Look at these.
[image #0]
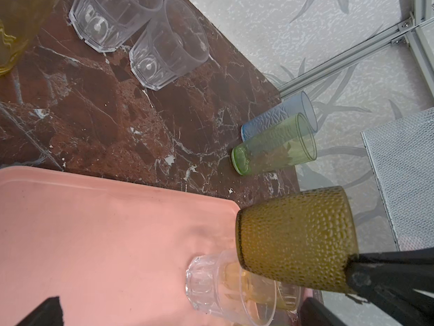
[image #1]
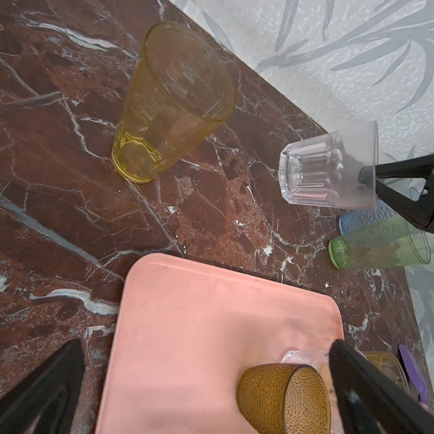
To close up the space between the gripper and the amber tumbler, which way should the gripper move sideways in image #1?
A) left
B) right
B
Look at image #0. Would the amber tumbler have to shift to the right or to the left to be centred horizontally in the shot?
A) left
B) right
A
